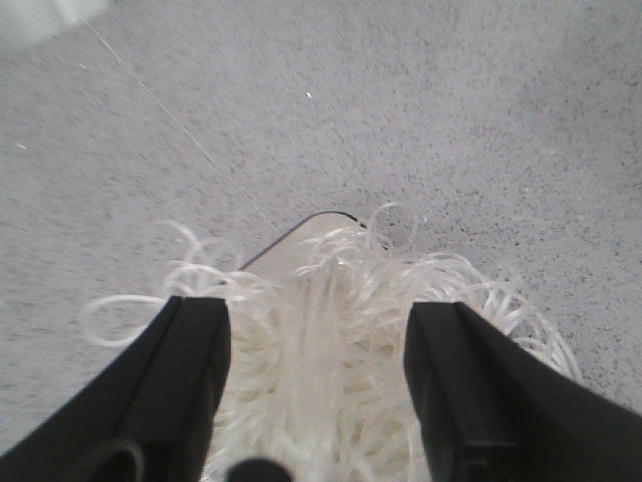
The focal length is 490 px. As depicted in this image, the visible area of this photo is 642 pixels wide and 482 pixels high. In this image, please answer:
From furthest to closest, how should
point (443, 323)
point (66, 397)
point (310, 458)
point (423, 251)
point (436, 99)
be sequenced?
point (436, 99) → point (423, 251) → point (66, 397) → point (310, 458) → point (443, 323)

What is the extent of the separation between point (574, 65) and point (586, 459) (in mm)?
403

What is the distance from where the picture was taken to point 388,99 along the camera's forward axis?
0.379 m

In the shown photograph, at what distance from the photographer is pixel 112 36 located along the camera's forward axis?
1.384 feet

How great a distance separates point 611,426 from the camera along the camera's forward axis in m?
0.067

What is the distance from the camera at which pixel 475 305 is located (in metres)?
0.280

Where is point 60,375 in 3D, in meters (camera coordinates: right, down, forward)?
(-0.142, 0.085, 0.269)

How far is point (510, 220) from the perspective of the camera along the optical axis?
0.318 meters

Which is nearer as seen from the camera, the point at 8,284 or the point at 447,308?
the point at 447,308

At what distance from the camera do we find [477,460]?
74 millimetres

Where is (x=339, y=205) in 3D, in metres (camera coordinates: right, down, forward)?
(0.012, -0.009, 0.325)

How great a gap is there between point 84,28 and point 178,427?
0.444 metres

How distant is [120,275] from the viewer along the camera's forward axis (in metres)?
0.300

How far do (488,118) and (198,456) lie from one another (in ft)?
1.103

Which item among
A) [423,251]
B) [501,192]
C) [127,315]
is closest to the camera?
[127,315]

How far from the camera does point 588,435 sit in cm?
6.5

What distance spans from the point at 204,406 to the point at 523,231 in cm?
27.1

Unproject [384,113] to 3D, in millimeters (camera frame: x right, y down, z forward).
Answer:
(47, -79, 370)

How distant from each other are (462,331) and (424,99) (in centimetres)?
30.2

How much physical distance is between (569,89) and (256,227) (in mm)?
263

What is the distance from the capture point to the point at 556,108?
371mm

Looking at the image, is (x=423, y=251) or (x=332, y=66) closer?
(x=423, y=251)

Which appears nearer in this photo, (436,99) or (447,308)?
(447,308)
